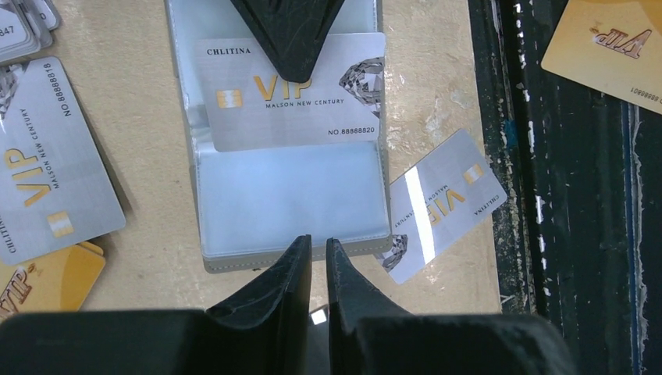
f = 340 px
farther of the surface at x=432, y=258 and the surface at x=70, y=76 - The surface at x=432, y=258.
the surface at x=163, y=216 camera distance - 176 millimetres.
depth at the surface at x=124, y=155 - 167 millimetres.
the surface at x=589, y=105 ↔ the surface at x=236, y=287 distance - 230 millimetres.
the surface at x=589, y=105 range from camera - 193 millimetres.
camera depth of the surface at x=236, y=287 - 189 millimetres.
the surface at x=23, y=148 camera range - 153 millimetres.
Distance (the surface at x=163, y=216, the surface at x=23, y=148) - 67 millimetres.
